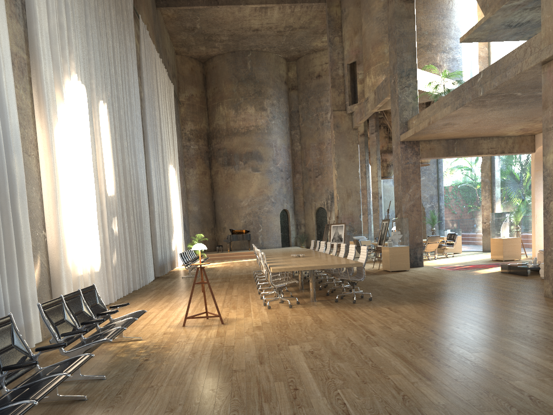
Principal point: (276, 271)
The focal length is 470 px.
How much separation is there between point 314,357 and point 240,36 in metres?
23.7

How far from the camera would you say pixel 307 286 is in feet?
38.0

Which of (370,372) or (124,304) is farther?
(124,304)

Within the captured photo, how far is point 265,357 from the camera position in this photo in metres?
5.34

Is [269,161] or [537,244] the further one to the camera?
[269,161]

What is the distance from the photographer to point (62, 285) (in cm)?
747

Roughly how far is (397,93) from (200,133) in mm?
16099

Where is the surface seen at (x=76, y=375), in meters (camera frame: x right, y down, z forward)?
(-2.04, 1.06, 4.86)

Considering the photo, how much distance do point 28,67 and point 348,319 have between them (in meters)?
6.14

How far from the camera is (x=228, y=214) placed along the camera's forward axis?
1103 inches

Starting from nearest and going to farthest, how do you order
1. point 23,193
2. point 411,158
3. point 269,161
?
1. point 23,193
2. point 411,158
3. point 269,161

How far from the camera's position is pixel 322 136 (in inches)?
1098

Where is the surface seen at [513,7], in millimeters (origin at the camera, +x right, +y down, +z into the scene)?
(5420, -6048, 10862)

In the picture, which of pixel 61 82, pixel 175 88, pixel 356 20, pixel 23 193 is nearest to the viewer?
pixel 23 193

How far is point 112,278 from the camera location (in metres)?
10.2

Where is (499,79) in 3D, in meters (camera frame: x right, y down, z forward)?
(4.15, -3.57, 8.81)

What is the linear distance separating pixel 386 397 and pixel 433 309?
160 inches

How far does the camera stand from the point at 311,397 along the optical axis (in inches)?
157

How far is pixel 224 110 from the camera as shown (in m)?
27.3

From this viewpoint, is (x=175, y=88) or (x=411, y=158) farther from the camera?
(x=175, y=88)

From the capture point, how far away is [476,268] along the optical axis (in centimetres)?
1335

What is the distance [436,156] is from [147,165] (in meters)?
9.25

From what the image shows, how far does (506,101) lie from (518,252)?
6.26m
